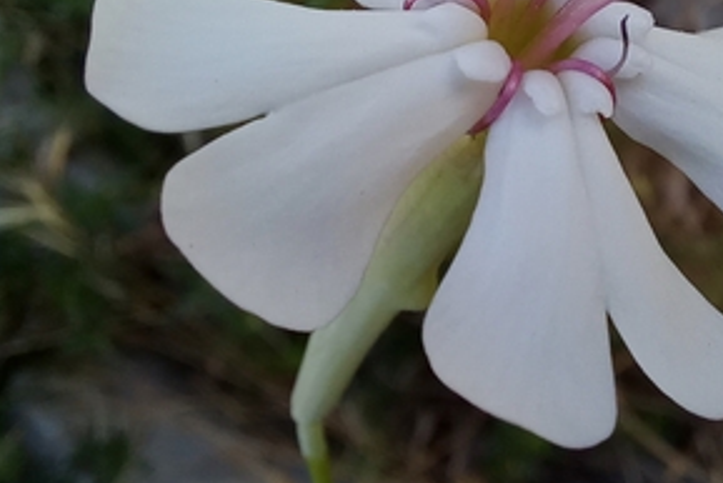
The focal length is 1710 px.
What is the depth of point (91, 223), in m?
0.12
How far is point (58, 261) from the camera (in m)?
0.12
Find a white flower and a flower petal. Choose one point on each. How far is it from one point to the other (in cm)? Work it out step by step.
White flower: at (484, 73), depth ~ 8.2 cm
Flower petal: at (241, 48), depth ~ 8.2 cm
Difference in the image plane ~ 1.2 cm
Depth difference = 8.2 - 8.2 = 0.0 cm
Total distance = sqrt(difference in the image plane**2 + depth difference**2) = sqrt(1.2**2 + 0.0**2) = 1.2 cm
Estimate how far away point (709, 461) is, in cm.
13.5
